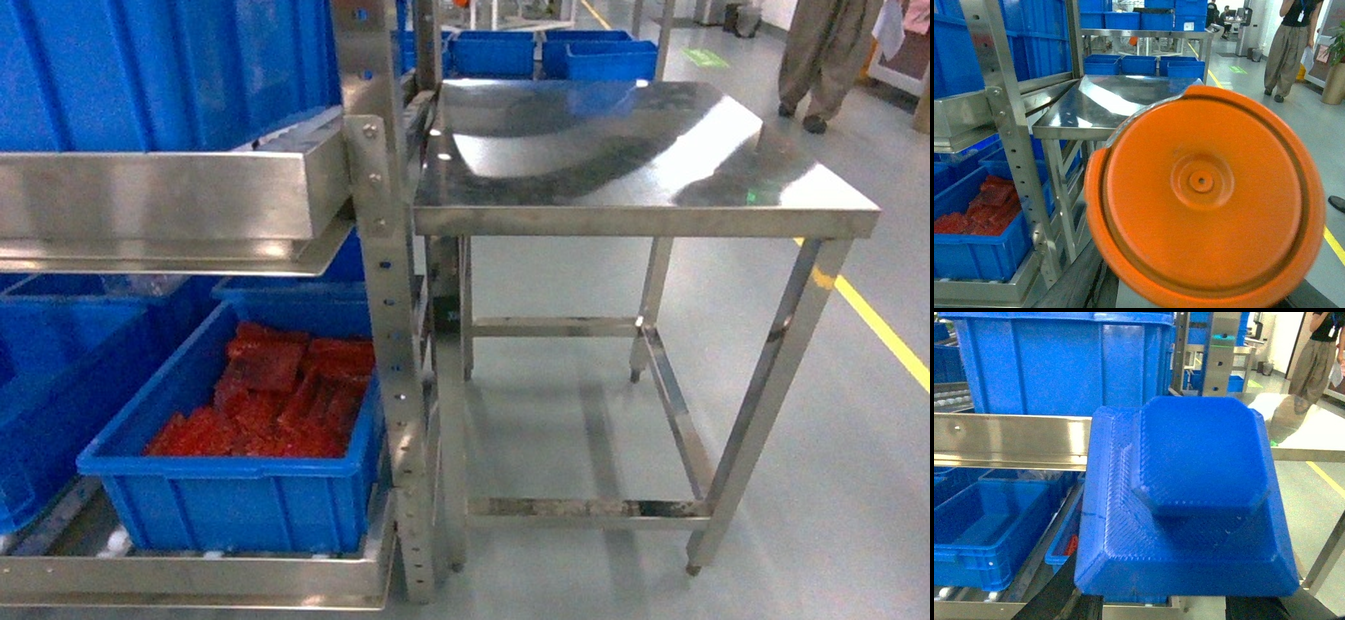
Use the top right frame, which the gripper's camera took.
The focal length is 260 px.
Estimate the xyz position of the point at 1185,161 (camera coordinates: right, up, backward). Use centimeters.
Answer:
(1.1, 0.0, -6.7)

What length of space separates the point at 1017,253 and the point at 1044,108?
460 mm

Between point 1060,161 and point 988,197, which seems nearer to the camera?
point 1060,161

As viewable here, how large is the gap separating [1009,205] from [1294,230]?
3.592 ft

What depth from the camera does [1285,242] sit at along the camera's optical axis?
65 millimetres

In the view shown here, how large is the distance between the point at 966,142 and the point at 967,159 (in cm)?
82.7

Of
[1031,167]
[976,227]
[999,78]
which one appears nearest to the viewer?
[999,78]

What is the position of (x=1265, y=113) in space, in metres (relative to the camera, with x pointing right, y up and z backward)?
(0.030, 0.012, -0.064)

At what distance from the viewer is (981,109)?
55.7cm

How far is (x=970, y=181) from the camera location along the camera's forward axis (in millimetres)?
1040

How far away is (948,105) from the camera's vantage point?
0.470m

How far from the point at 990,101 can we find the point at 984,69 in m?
0.069

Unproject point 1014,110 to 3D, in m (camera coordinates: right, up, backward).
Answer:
(-0.301, 0.116, -0.596)

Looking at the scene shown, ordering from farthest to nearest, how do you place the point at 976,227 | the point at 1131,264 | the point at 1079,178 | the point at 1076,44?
the point at 1079,178 → the point at 1076,44 → the point at 976,227 → the point at 1131,264

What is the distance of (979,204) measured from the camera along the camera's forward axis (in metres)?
0.976

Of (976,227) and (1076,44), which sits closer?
(976,227)

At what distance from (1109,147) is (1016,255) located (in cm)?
86.3

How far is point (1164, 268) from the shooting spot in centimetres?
6.4

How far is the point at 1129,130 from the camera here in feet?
0.221

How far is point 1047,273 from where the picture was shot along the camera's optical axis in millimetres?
911

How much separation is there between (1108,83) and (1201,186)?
110.8 centimetres

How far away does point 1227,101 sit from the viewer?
6.5 centimetres
